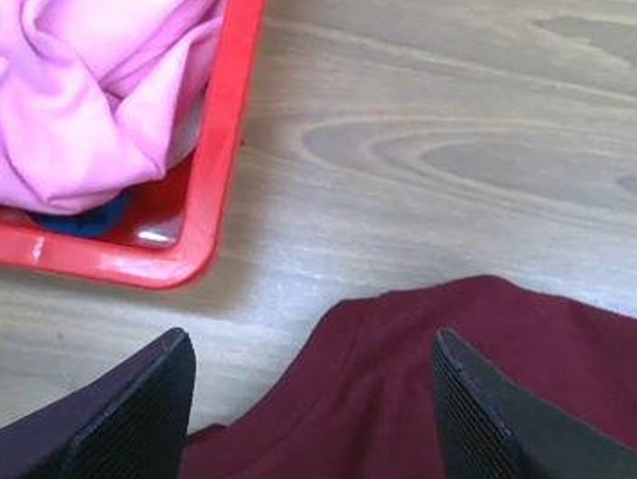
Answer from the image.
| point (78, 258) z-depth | 25 cm |
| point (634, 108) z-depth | 34 cm |
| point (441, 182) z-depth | 33 cm |
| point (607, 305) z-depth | 32 cm |
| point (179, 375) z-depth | 14 cm |
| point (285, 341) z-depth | 32 cm |
